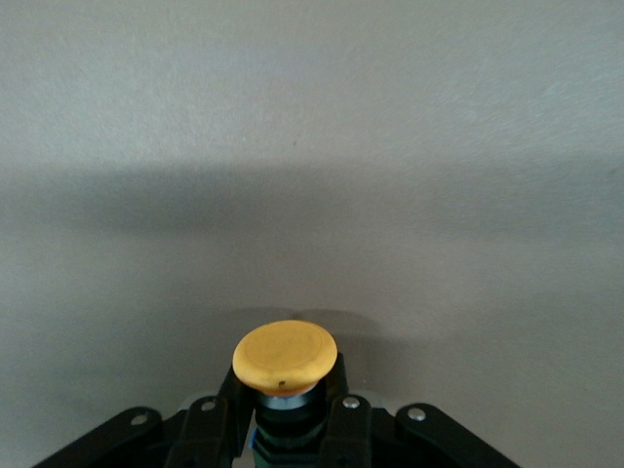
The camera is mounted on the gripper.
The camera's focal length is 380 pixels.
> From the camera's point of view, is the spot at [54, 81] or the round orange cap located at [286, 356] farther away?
the spot at [54, 81]
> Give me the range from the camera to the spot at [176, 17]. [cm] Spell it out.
sixteen centimetres
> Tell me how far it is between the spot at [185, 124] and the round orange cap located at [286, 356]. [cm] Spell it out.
eleven centimetres
